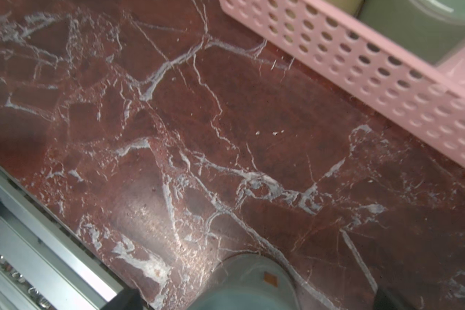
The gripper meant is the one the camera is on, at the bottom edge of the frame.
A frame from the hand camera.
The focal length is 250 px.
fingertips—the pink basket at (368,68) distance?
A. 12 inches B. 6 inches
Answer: B.
